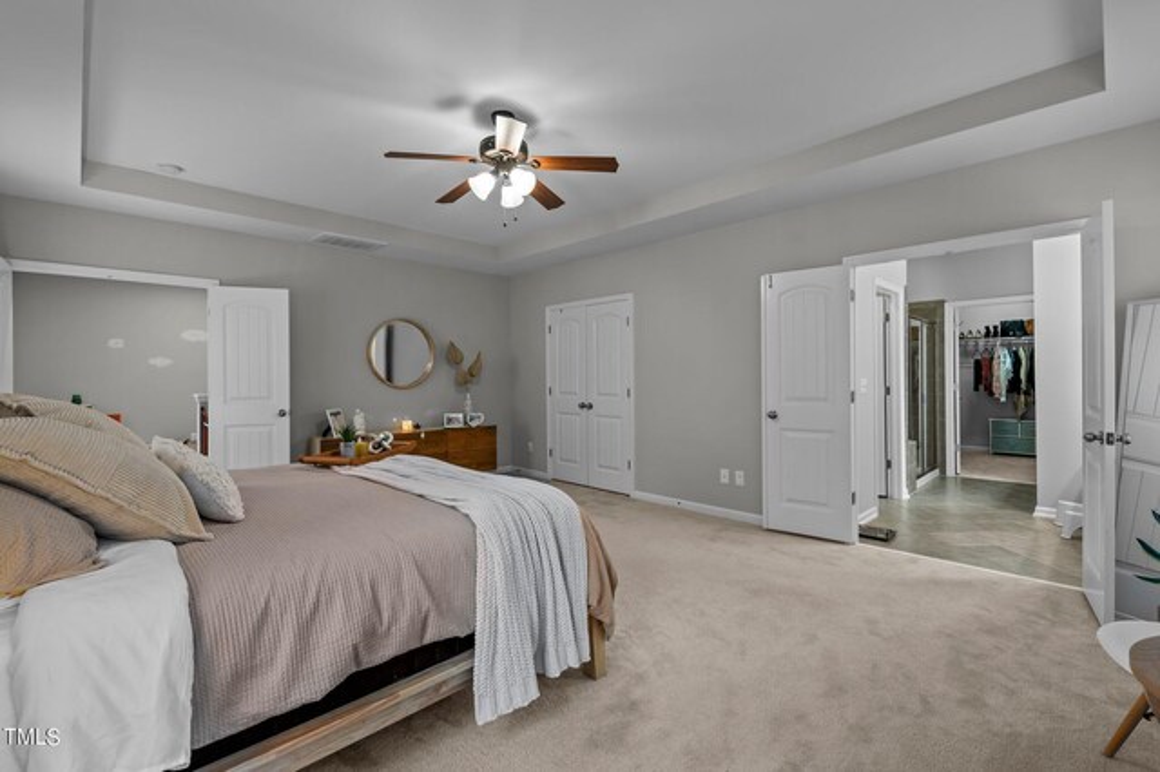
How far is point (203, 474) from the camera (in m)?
1.917
